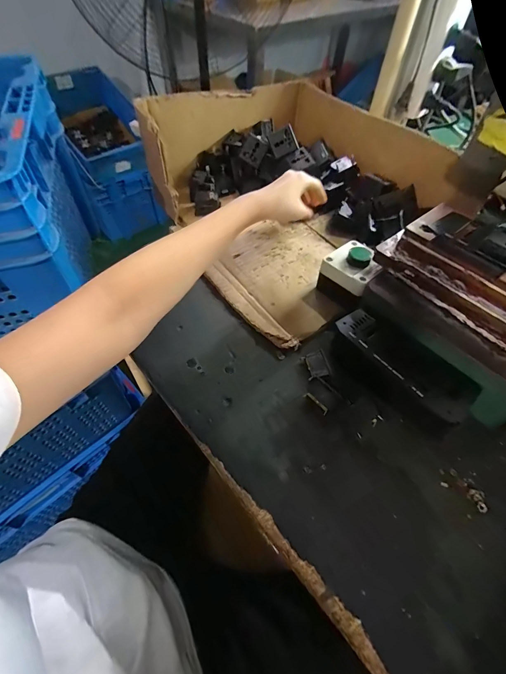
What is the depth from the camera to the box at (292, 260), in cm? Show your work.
Opposite edges: (138, 118), (340, 309)
True size across the view ≈ 42.9 cm
Size in pixels = √((340 - 138)² + (309 - 118)²) = 278 px
Focal length ≈ 320 px
Depth = focal length × true size / size in pixels = 320 × 42.9 / 278 = 49.4 cm
